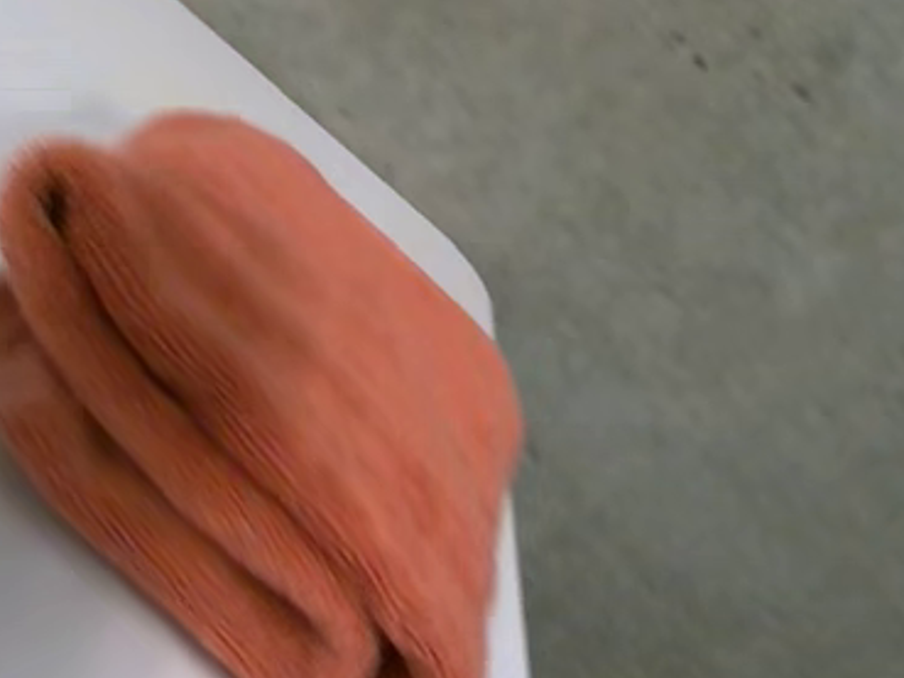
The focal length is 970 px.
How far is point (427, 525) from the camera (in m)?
0.273
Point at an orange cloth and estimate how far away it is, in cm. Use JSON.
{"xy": [260, 456], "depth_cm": 24.1}
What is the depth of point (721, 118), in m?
0.659
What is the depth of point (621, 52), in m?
0.646
